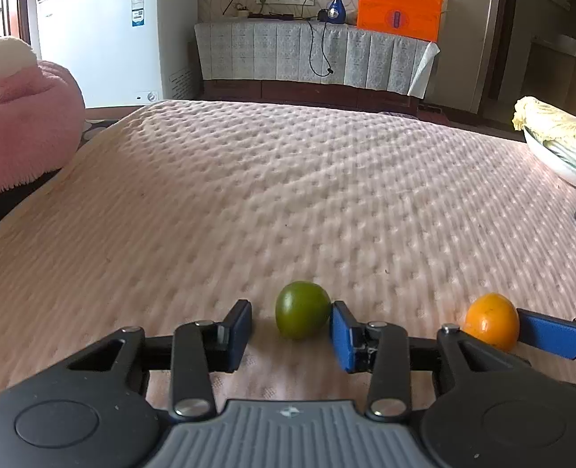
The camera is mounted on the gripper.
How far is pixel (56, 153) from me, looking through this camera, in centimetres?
25.1 centimetres
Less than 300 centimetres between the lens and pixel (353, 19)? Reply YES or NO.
YES
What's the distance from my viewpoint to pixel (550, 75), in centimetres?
210.7 centimetres
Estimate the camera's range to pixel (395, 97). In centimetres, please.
156.2 centimetres
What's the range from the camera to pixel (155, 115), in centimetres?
40.4 centimetres
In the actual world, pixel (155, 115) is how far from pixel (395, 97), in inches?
58.2 inches
